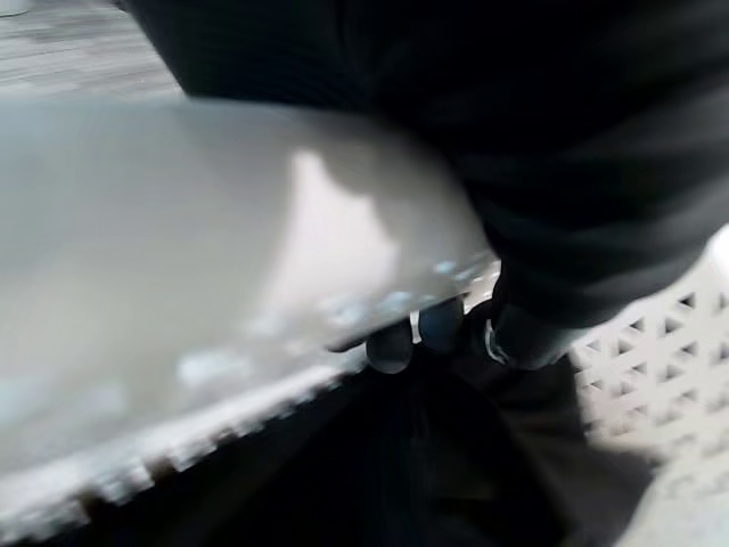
[request] Guess how far the point at [216, 63] is from the lens.
Options: 66 millimetres | 140 millimetres
[reply] 66 millimetres
[request] How do the point at [436, 336] and the point at [129, 284] compare, which is closer to the camera?
Options: the point at [129, 284] | the point at [436, 336]
[reply] the point at [129, 284]
[request] Give me the direct distance from the point at [226, 70] to the point at [142, 215].
Options: 65 millimetres | 36 millimetres
[reply] 36 millimetres
[request] How far apart are the point at [129, 284] and the point at [319, 283] in real space, point to point?
Options: 31 millimetres | 21 millimetres
[reply] 31 millimetres
